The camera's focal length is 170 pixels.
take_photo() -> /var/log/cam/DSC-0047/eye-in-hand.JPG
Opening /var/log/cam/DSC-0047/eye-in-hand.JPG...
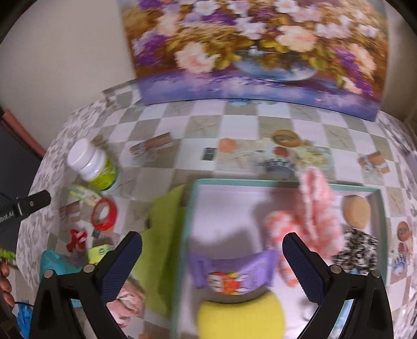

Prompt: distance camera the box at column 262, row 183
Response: About 8.0 in.

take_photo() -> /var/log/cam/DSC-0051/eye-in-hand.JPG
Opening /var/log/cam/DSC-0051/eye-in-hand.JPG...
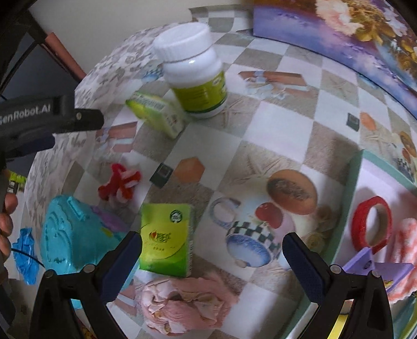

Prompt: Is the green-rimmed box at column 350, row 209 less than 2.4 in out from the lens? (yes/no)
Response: No.

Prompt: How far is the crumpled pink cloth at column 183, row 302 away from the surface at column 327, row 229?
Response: About 5.6 in.

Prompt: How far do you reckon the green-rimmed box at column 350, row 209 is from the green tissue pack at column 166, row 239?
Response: About 6.0 in.

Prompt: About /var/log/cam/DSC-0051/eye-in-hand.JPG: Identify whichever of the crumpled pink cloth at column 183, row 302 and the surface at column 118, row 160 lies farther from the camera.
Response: The surface at column 118, row 160.

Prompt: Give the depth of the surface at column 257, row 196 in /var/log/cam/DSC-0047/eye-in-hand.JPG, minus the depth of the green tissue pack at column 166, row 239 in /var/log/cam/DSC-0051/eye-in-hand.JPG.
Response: 3.5 in.

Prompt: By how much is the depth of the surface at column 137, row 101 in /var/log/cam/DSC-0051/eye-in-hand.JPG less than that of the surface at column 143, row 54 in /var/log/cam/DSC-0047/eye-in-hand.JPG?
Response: 5.0 in.

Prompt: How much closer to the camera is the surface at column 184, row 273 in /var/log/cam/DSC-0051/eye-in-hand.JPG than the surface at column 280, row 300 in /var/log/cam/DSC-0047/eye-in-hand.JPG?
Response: 1.1 in.

